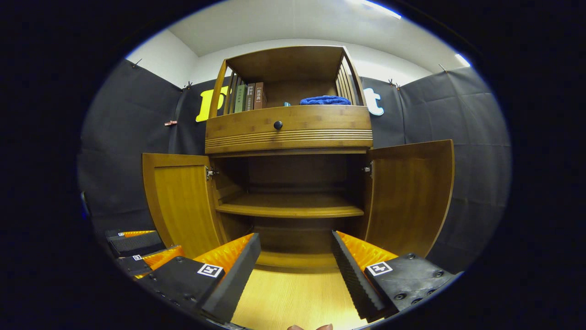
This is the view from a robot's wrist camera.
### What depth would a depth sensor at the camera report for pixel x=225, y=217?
522 mm.

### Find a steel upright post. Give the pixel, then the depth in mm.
Not in view.

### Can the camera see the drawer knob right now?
Yes.

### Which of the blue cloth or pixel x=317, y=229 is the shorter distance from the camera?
The blue cloth.

